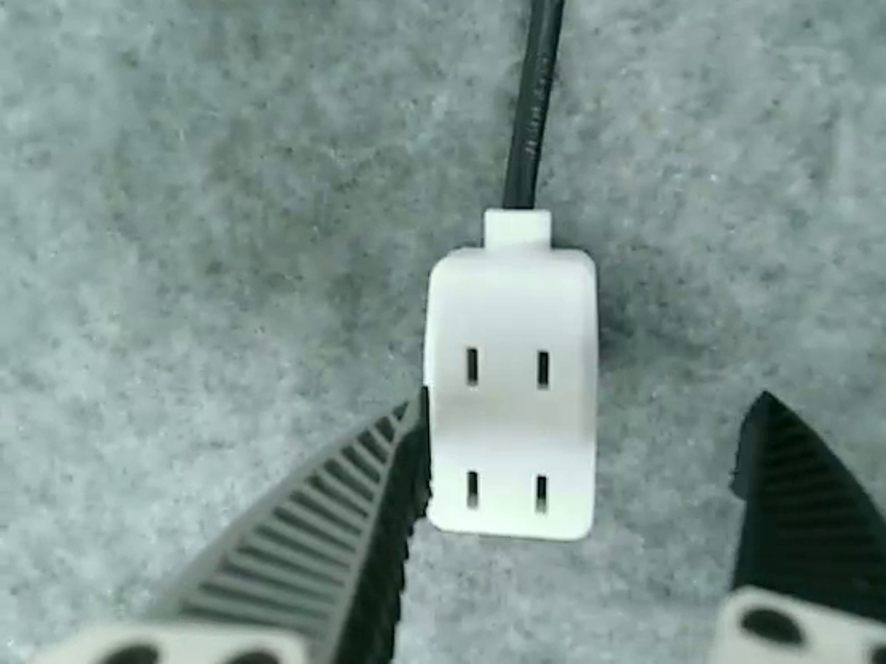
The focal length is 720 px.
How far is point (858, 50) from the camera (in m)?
0.119
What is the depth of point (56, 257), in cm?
15.1
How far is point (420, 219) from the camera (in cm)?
13.8
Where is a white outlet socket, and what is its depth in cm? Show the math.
Position in the image: (511, 393)
Edges: (510, 209), (510, 535)
Apparent size = 535 - 209 = 326 px
Real size ≈ 5.8 cm
Distance = focal length × real size / apparent size = 720 × 5.8 / 326 = 12.8 cm
